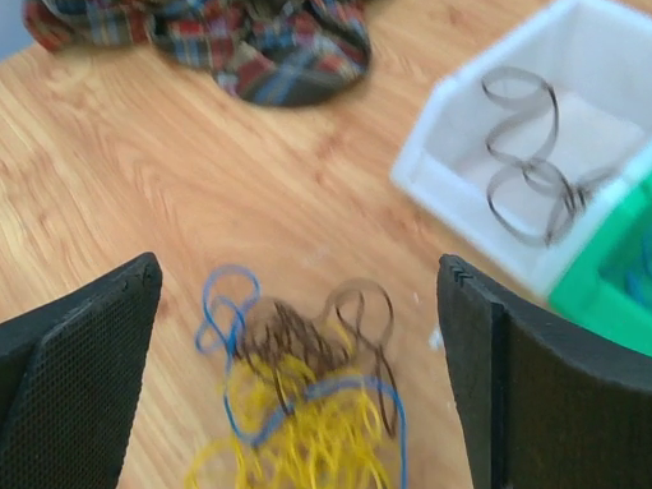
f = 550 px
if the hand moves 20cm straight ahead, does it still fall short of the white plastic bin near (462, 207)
No.
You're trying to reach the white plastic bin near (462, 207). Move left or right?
right
